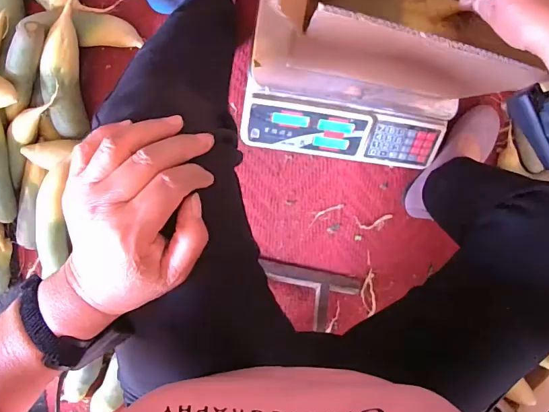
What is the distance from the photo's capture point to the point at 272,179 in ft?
2.337

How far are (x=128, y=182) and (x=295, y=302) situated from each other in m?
0.592

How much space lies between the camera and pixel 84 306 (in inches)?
9.95

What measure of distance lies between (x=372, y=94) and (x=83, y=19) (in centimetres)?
47.8

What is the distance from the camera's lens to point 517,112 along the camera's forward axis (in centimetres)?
30.9

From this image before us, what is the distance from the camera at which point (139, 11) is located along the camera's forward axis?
1.892ft

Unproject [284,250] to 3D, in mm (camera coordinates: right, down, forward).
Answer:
(19, 82, 751)

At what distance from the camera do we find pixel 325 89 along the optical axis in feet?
1.863

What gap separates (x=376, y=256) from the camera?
76.0 cm

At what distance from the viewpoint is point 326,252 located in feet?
2.478

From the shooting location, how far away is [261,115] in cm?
61.4

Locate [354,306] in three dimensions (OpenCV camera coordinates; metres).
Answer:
(0.154, 0.198, 0.781)

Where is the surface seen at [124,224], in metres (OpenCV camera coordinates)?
(-0.082, 0.011, 0.217)

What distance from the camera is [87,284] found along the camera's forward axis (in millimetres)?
248
